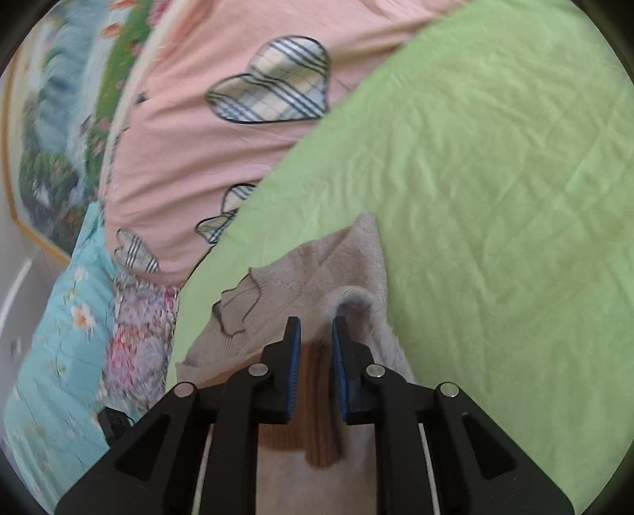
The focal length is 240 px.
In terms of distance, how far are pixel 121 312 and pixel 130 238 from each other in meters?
0.249

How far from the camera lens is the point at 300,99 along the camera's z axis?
33.3 cm

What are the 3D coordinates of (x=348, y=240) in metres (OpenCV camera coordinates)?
(0.031, -0.018, 0.217)

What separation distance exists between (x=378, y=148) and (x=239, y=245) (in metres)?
0.311

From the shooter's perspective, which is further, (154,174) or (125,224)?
(125,224)

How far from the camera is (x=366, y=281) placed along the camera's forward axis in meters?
0.184

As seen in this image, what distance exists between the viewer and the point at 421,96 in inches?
8.49

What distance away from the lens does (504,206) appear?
0.398ft

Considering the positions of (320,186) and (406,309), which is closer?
(406,309)

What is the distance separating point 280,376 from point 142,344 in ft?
2.400

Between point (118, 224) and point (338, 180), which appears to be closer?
point (338, 180)

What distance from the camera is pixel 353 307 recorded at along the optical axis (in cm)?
14.8

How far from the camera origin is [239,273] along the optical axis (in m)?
0.403

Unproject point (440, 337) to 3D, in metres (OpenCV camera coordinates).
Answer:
(0.077, 0.047, 0.130)

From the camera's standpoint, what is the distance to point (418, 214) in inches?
7.31

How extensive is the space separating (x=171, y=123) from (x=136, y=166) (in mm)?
140

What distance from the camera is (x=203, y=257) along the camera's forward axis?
0.585 metres

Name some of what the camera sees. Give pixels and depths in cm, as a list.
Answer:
- pink heart-print quilt [190,151]: 37.6 cm
